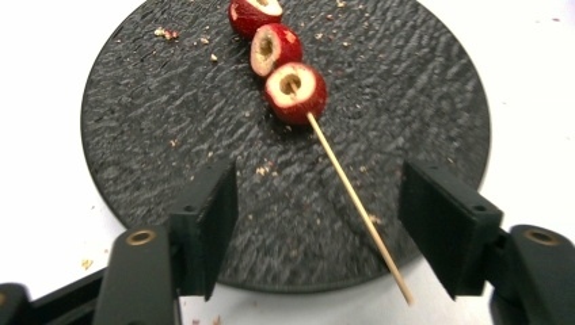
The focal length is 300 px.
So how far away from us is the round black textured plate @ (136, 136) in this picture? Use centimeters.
Its depth is about 14.2 centimeters.
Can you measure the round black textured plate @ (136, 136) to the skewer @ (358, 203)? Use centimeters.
The distance is about 10.9 centimeters.
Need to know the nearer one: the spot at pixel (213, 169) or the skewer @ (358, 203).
The spot at pixel (213, 169) is closest.
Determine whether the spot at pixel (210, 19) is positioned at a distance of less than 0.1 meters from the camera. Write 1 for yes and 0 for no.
0
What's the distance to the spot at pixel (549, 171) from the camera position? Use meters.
Maybe 0.165 meters.
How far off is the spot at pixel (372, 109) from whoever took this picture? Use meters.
Roughly 0.165 meters.
